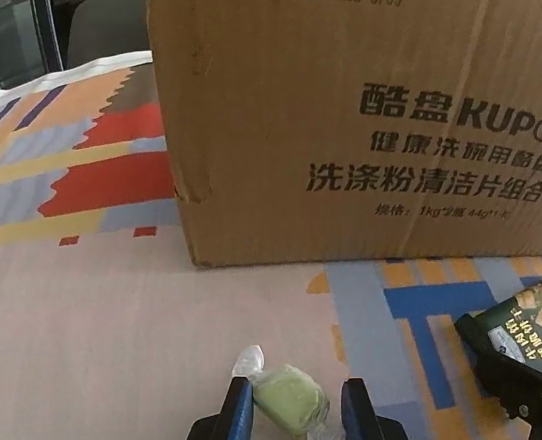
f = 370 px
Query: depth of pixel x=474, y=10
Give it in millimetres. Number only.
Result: 90
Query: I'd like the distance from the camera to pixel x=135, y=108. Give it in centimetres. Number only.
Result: 33.1
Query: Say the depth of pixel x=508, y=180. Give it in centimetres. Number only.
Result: 13.8
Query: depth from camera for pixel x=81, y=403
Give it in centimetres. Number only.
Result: 12.2
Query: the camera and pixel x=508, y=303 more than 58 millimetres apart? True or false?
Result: True
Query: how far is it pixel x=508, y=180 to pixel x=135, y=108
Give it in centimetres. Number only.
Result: 31.7
